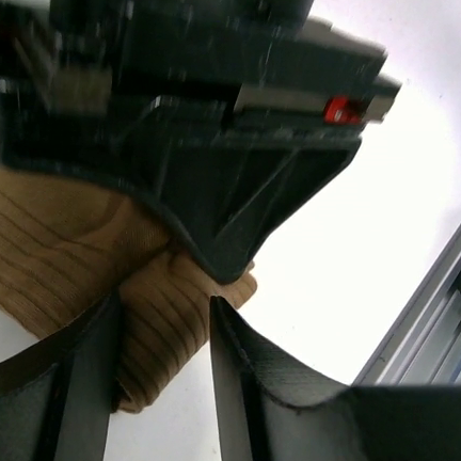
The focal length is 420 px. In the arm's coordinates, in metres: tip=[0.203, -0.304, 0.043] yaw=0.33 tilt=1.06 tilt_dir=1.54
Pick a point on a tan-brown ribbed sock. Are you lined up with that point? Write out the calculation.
Tan-brown ribbed sock: at (1, 208)
Going straight down, the gripper lands at: (154, 302)
Error right in the image ≈ -0.052 m
Error up in the image ≈ 0.033 m
Image right, in the arm's axes = (cos(yaw), sin(yaw)) = (cos(0.33), sin(0.33)) = (0.946, 0.324)
Image up, in the arm's axes = (-sin(yaw), cos(yaw)) = (-0.324, 0.946)
Move = error right × image right + error up × image up = -0.052 × (0.946, 0.324) + 0.033 × (-0.324, 0.946) = (-0.060, 0.014) m
Target = tip + move = (0.203, -0.304) + (-0.060, 0.014) = (0.143, -0.290) m
Length of the move = √((-0.060)² + 0.014²) = 0.062 m
Lined up (within 0.02 m)? 0.062 ≥ 0.02, so no
